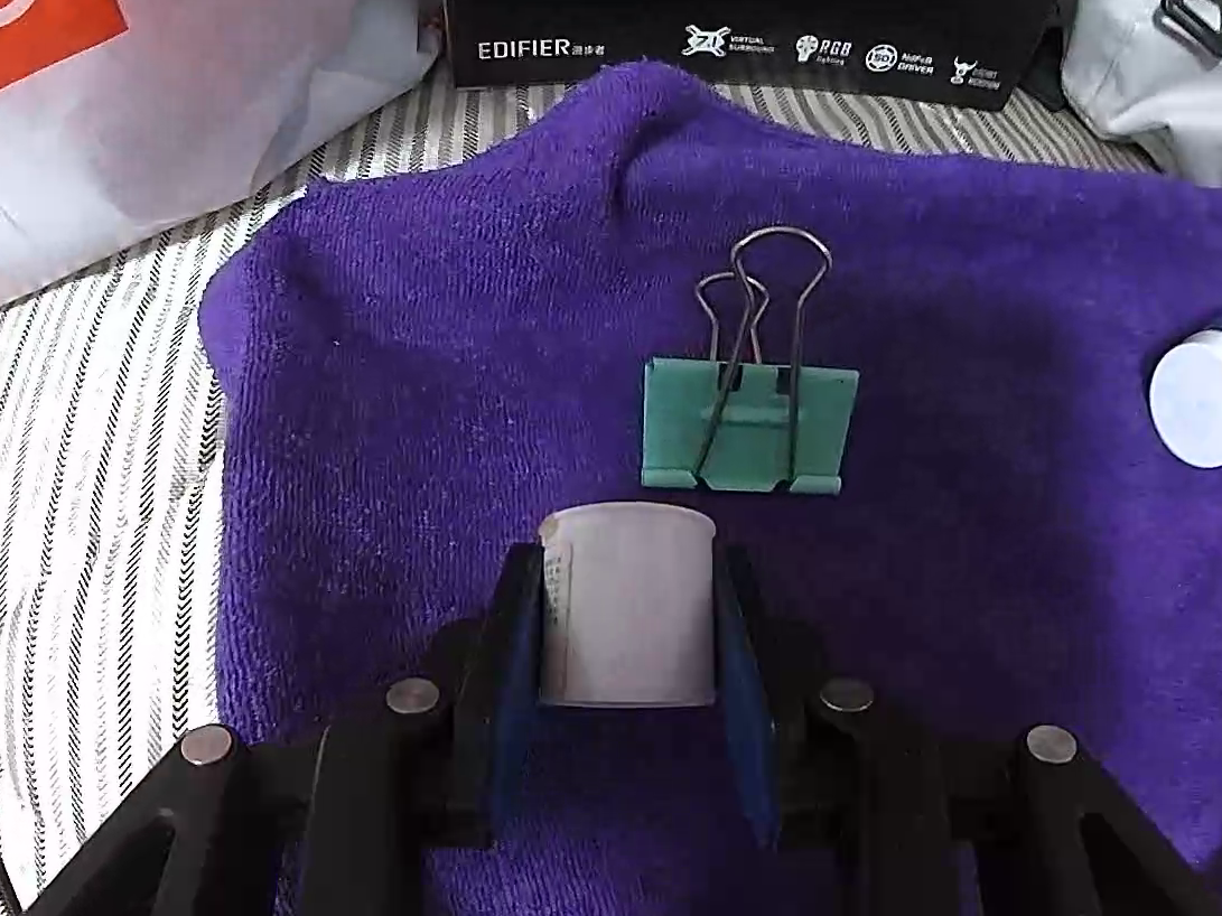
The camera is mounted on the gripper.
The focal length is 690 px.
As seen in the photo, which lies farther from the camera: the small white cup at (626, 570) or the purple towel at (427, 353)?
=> the purple towel
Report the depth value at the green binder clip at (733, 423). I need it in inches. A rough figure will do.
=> That's 5 in.
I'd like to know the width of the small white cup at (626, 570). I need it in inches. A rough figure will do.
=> It's about 1 in across.
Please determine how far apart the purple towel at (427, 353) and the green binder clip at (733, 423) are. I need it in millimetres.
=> Roughly 63 mm in a straight line.
